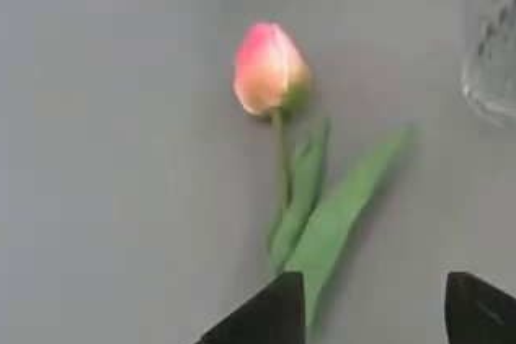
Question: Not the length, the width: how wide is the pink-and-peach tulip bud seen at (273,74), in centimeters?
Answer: I'd estimate 3.2cm.

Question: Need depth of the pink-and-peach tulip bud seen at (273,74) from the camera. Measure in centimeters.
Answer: Roughly 22.8cm from the viewpoint.

